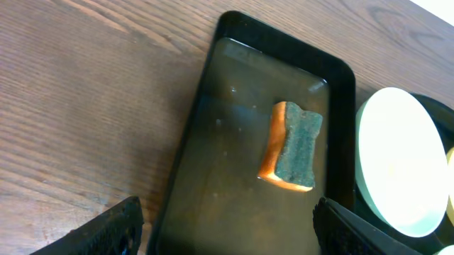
how far do the fingers have to go forward to get to the sponge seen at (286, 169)
11.9cm
Does the extended centerline of the gripper come within 5cm of the sponge? Write 1 for yes and 0 for no.
0
